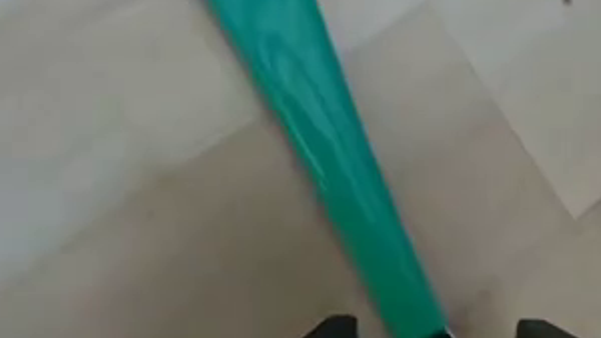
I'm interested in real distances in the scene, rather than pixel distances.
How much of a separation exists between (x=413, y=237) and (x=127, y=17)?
0.186 ft

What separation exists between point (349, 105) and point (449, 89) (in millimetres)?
18

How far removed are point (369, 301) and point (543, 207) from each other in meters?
0.035

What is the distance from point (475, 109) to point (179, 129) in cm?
4.9

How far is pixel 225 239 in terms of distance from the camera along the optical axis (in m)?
0.103

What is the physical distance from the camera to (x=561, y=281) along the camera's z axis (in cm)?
11.1

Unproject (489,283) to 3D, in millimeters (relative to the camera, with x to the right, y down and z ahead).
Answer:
(33, 20, 109)

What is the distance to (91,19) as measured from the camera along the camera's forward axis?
10.2 cm

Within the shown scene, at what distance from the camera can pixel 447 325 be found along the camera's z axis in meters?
0.107

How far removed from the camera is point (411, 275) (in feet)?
0.343

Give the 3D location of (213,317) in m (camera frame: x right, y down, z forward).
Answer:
(-0.014, 0.023, 0.102)

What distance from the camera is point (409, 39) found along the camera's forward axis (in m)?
0.109

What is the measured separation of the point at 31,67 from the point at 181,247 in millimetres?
34

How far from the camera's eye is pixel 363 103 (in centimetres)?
10.7

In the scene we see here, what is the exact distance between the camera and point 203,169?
0.338 ft

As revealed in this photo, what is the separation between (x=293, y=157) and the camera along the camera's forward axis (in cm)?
10.5

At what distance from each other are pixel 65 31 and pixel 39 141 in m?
0.017

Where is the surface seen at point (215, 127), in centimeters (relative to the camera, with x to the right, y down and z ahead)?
(-1.3, -0.6, 10.4)
